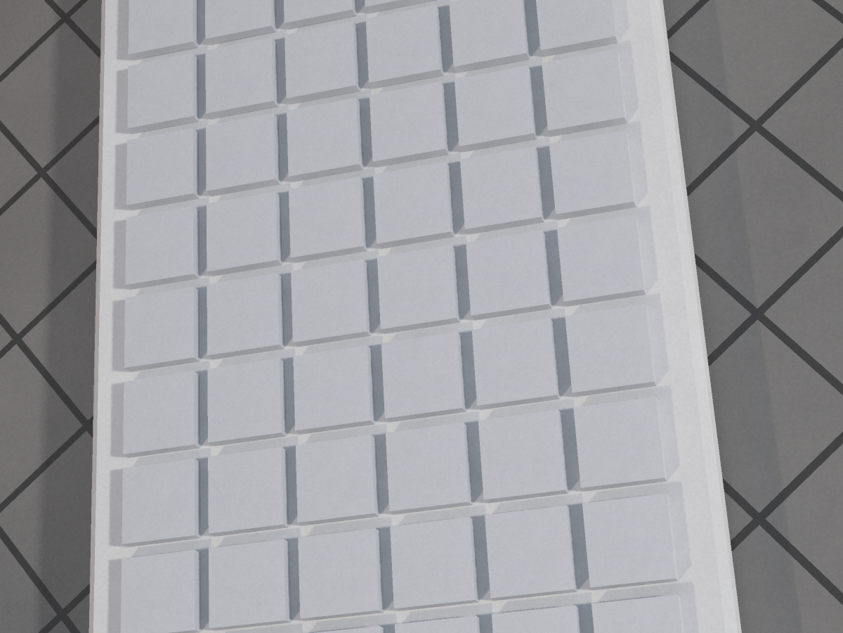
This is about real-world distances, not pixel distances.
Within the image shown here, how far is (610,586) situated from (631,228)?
0.071m

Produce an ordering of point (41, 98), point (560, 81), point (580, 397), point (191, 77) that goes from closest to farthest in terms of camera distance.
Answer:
point (580, 397) → point (560, 81) → point (191, 77) → point (41, 98)

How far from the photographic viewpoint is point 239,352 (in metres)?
0.334

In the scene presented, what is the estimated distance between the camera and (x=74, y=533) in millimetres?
349

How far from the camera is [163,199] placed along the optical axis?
0.352 metres

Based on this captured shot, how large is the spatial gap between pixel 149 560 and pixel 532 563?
0.259 ft

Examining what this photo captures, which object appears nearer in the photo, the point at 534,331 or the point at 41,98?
the point at 534,331

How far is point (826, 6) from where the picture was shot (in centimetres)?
34.2

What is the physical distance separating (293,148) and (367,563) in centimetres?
9.3

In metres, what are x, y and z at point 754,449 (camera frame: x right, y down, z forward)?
(0.065, 0.026, 0.314)

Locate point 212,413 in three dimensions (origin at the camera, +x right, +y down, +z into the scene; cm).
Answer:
(-4.3, 2.0, 33.0)

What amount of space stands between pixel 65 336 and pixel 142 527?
61mm

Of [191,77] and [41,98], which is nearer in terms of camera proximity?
[191,77]

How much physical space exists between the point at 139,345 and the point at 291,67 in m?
0.070

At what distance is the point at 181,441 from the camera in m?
0.330

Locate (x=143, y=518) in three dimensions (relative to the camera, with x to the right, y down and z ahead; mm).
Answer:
(-57, 41, 327)

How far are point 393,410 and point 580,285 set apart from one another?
45mm

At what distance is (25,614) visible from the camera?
1.134 ft

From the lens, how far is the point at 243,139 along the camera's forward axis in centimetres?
35.1

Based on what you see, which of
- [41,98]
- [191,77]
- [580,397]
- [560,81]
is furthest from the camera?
[41,98]

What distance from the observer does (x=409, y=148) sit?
1.110 ft

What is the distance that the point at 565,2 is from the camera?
34.0 centimetres

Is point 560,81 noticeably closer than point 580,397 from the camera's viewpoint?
No
